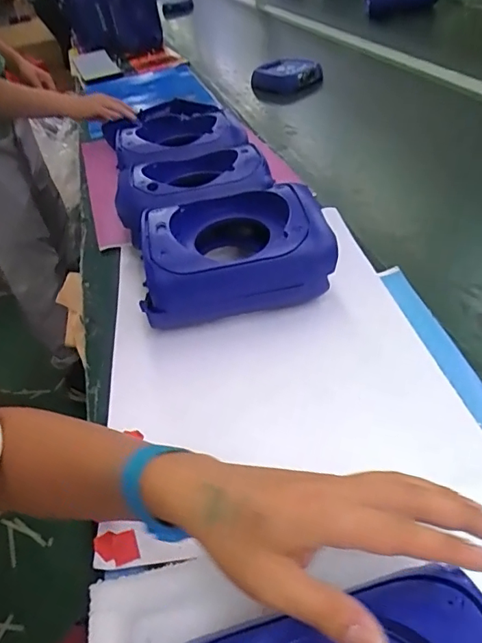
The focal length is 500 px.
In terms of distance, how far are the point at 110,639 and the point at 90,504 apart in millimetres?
94

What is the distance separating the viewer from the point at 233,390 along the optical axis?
58.5cm

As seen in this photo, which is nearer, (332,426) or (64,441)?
(64,441)

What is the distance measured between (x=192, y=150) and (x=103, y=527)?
2.138 feet

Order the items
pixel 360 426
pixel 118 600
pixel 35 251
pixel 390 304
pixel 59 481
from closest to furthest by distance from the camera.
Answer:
pixel 118 600 < pixel 59 481 < pixel 360 426 < pixel 390 304 < pixel 35 251

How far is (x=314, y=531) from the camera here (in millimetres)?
267

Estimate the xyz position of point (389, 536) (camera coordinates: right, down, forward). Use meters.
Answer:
(0.077, 0.111, 0.260)

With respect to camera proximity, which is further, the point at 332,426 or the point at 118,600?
the point at 332,426

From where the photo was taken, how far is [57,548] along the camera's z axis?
49.54 inches

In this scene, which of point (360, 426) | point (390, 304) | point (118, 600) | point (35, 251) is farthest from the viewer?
point (35, 251)

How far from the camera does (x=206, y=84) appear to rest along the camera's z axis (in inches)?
65.20

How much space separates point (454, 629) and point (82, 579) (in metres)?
1.174

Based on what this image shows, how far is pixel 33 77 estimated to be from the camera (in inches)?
59.01

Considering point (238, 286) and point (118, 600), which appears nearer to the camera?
point (118, 600)

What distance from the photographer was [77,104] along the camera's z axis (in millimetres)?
1257

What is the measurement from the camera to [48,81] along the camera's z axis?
4.863 ft

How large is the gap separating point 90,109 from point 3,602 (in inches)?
47.62

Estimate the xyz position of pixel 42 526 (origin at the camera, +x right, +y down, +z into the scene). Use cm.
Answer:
(-50.7, 52.2, 128.1)

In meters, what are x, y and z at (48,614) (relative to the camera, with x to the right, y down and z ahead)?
(-0.458, 0.698, 1.195)

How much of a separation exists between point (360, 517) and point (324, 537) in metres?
0.022

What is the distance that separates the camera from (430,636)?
27.8 centimetres

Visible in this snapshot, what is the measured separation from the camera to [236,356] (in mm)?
598

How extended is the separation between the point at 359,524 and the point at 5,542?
4.212ft
